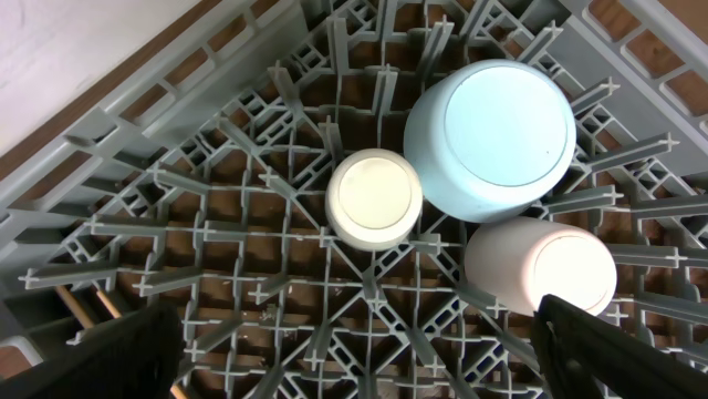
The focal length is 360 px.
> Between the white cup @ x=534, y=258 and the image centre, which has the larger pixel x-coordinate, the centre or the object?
The object.
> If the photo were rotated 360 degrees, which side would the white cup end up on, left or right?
Right.
